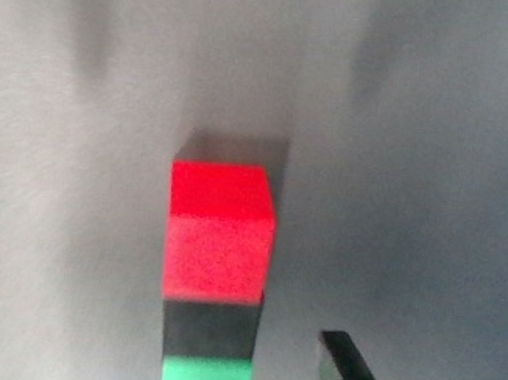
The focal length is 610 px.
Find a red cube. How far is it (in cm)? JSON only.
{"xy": [220, 220], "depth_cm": 19.4}
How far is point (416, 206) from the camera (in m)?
0.235
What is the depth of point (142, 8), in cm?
19.5
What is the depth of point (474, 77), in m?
0.208
